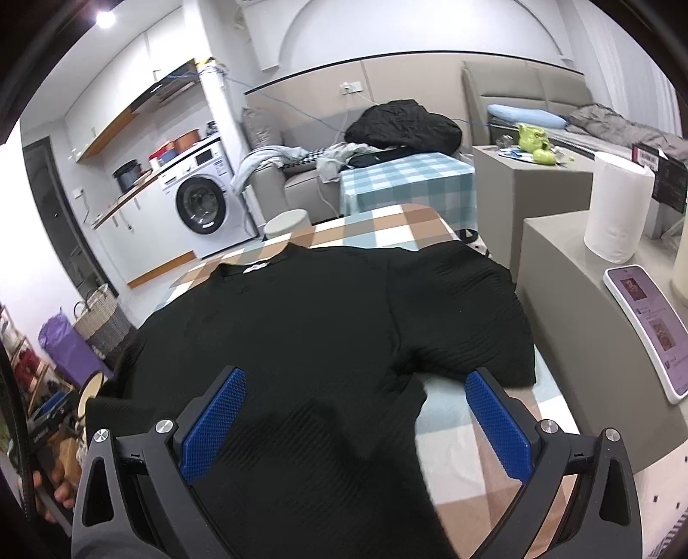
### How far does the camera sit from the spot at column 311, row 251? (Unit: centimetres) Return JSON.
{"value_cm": 54.0}

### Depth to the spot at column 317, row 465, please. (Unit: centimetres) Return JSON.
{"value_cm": 20.2}

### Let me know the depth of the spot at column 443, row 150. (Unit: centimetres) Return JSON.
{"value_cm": 156.8}

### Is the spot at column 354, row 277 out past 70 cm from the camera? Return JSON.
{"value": false}

